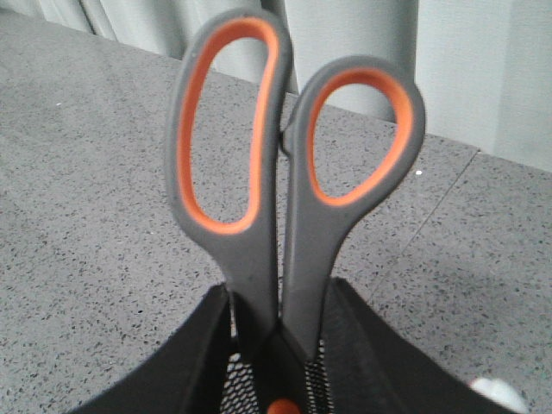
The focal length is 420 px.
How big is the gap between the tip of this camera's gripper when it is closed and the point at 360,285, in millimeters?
147

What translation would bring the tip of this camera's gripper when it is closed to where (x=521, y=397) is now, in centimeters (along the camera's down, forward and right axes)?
(6.1, 8.1, 11.2)

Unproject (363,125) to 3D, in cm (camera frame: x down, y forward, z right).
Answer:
(-6.4, 37.4, 7.4)

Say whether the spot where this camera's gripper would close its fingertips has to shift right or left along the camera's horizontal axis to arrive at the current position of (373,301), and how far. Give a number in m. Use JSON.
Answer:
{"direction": "right", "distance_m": 0.054}

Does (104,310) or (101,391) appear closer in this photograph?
(101,391)

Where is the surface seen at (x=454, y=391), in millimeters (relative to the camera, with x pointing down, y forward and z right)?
(29, 65, 27)

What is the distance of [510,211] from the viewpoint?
0.282 meters

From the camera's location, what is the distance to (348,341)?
0.084 metres

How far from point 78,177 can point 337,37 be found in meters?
0.254

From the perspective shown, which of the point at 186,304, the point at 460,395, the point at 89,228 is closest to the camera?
the point at 460,395

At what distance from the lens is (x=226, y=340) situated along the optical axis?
0.096 metres

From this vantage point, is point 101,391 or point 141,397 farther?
point 101,391

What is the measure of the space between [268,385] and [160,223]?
22.1 centimetres

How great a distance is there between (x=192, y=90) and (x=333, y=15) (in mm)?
290

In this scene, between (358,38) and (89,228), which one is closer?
(89,228)

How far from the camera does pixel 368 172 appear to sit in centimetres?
32.7

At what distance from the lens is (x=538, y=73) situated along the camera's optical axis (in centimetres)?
27.1

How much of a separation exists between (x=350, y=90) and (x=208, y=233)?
31.8cm

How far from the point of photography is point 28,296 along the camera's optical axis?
279 millimetres

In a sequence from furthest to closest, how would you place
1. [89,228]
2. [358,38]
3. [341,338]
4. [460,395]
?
[358,38]
[89,228]
[341,338]
[460,395]

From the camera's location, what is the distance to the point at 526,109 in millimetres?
290

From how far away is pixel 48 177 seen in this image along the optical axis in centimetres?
37.3

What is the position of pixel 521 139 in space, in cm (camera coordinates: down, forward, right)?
(-4.2, 30.6, 17.4)

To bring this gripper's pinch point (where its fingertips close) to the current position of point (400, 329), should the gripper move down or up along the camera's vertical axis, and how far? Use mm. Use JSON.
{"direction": "down", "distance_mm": 39}

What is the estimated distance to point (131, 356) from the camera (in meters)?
0.238

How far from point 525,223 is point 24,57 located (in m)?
0.638

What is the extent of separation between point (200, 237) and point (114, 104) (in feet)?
1.317
